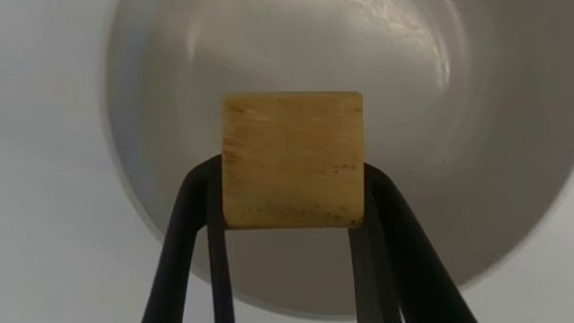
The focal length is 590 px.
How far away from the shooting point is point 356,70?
7.30 inches

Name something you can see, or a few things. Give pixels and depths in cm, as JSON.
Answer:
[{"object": "cube", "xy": [293, 159], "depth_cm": 11.1}]

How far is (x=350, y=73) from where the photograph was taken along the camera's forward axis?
18.6 centimetres

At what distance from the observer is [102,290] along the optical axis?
0.212 metres

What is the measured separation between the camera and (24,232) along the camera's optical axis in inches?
8.16

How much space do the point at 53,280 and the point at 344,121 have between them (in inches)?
5.91

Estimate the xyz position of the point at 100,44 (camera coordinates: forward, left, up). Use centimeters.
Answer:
(19.3, 6.3, 3.9)

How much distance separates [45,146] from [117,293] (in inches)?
2.38

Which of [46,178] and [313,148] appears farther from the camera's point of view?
[46,178]

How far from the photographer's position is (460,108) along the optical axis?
184 mm

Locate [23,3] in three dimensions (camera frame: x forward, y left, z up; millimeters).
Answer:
(190, 88, 53)

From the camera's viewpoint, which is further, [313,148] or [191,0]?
[191,0]

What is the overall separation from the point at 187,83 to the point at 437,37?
3.03 inches

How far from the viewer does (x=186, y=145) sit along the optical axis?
0.601 feet

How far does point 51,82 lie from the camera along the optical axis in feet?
0.642

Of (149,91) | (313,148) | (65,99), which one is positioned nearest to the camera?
(313,148)

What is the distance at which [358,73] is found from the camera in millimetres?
186

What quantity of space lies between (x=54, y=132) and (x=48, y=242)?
0.042 meters
